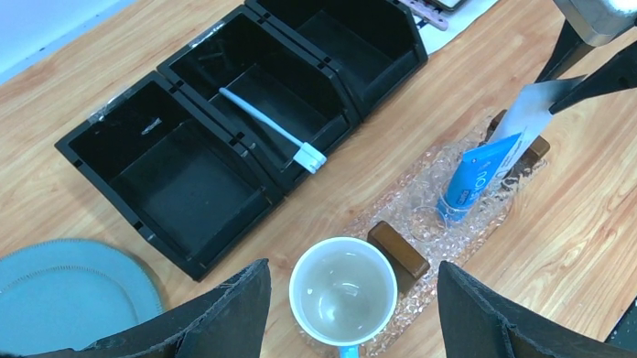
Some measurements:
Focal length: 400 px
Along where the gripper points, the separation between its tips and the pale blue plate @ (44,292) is 0.110 m.
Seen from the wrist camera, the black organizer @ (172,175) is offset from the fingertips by 0.207 m to the left.
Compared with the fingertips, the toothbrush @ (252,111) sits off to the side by 0.117 m to the left.
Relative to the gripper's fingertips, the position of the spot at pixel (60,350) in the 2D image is lower.
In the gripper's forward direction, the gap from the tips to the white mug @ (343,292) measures 0.111 m.
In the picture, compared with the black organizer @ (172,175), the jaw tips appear lower.
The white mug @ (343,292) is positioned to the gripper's left.
